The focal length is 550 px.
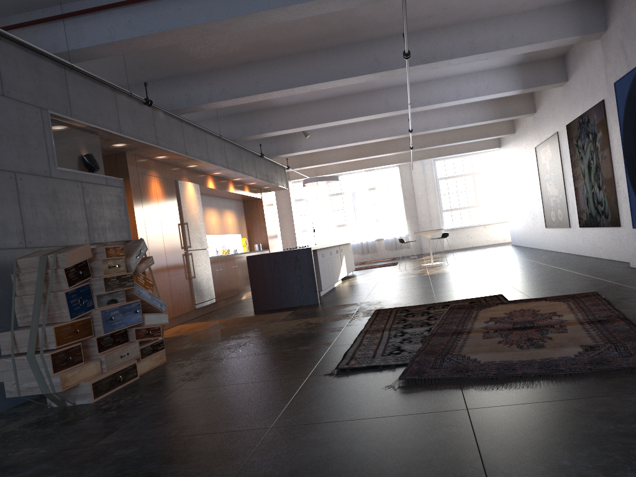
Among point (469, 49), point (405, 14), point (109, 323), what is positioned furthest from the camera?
point (469, 49)

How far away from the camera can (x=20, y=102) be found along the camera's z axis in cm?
519

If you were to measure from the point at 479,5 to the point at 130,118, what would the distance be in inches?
197

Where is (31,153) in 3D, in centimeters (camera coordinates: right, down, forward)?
(-296, -92, 525)

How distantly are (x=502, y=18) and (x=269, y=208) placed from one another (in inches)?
352

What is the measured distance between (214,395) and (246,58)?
19.6 ft

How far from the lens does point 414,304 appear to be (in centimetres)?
752

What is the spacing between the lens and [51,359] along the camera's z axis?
414cm

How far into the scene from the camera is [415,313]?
648 cm

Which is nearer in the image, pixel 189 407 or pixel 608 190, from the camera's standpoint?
pixel 189 407

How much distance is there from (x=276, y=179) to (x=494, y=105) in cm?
592

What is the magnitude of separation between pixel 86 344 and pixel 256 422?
7.29 feet

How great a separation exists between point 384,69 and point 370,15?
1.08m

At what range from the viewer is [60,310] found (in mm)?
4415

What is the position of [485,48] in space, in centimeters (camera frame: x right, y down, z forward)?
(214, -301, 819)

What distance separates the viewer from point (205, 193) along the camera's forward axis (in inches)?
473

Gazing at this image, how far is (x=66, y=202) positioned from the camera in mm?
5686

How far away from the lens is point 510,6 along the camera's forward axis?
7.84m

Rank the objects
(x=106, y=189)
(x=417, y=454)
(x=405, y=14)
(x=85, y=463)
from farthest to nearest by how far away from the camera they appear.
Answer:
(x=106, y=189), (x=405, y=14), (x=85, y=463), (x=417, y=454)

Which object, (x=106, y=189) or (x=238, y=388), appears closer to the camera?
(x=238, y=388)

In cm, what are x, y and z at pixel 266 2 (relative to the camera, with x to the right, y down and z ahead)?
(-78, -257, 569)

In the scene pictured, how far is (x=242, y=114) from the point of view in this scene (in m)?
11.7
